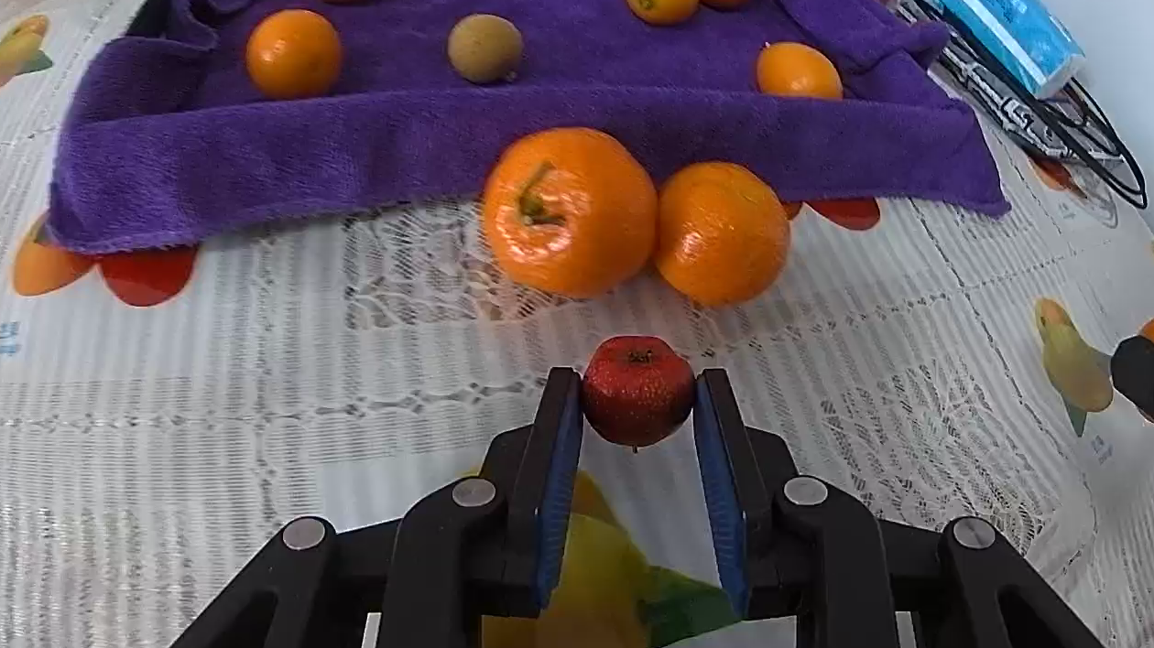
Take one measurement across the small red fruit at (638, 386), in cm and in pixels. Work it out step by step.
Real size ≈ 2.4 cm
Endpoints: (638, 336), (638, 448)
Size in the image = 448 − 336 = 112 px
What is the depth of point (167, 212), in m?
0.108
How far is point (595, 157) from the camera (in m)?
0.133
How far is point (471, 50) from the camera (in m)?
0.177
